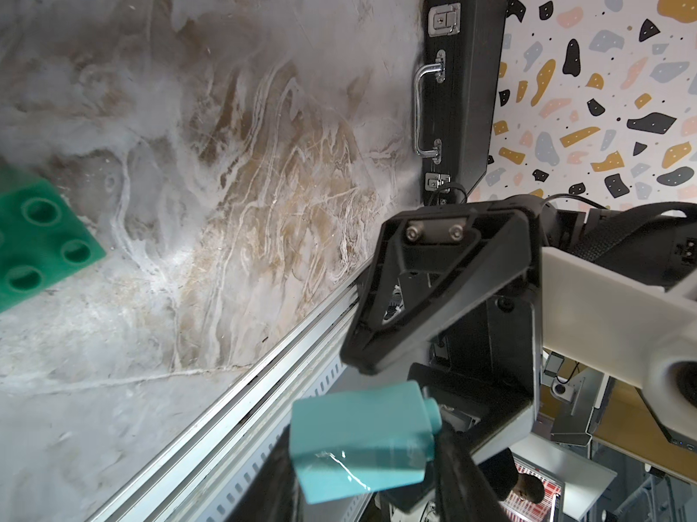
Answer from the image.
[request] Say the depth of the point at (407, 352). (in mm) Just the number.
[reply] 97
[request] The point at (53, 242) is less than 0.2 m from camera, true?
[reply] Yes.
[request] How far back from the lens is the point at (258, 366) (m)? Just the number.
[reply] 0.29
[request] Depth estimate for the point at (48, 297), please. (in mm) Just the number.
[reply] 165
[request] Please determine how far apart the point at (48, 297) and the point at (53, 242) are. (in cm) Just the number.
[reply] 7
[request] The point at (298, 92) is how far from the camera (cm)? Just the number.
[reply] 26
